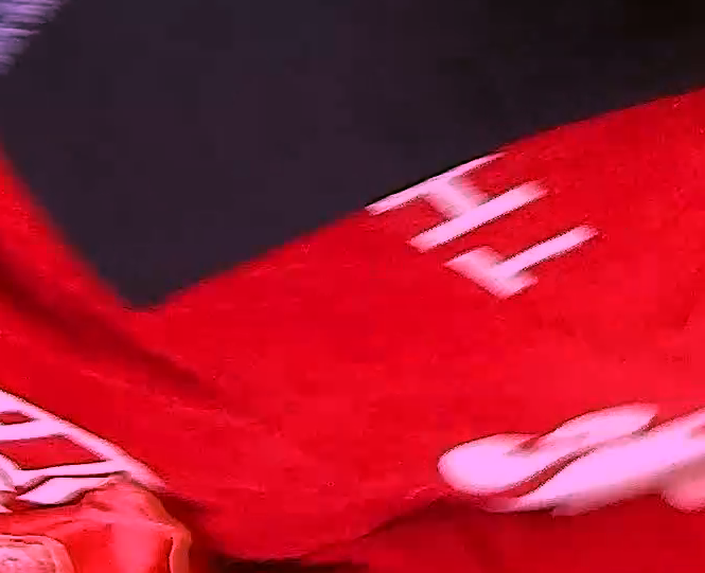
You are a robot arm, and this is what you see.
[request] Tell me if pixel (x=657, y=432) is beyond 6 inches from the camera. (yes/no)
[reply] Yes
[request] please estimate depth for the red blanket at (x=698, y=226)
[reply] 8.1 inches
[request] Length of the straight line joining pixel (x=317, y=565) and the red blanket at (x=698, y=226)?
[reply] 17.2 inches
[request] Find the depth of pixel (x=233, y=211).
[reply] 6.8 inches
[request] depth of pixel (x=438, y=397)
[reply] 12.1 inches
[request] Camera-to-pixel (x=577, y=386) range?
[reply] 11.7 inches
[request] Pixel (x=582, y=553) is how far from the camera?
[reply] 15.2 inches
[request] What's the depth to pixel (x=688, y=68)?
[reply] 5.2 inches
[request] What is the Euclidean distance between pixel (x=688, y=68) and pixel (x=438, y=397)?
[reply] 8.2 inches
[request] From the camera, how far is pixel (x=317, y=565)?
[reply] 20.5 inches
